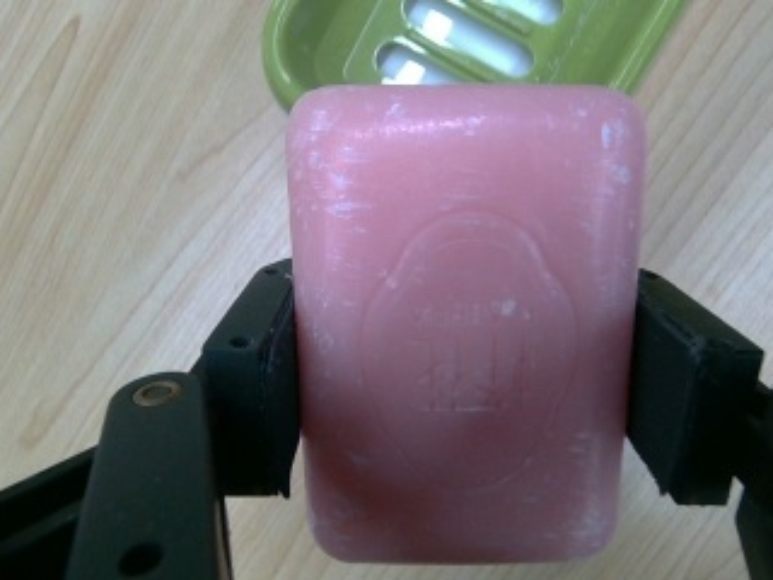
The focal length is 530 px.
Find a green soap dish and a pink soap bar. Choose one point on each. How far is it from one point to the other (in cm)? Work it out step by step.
Green soap dish: pixel (334, 42), depth ≈ 15.3 cm
Pink soap bar: pixel (467, 184), depth ≈ 6.6 cm
Difference in the image plane ≈ 6.6 cm
Depth difference = 15.3 - 6.6 = 8.7 cm
Total distance = √(difference in the image plane² + depth difference²) = √(6.6² + 8.7²) = 10.9 cm
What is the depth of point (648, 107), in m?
0.166
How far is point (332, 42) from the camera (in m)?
0.153
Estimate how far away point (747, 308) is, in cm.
17.1
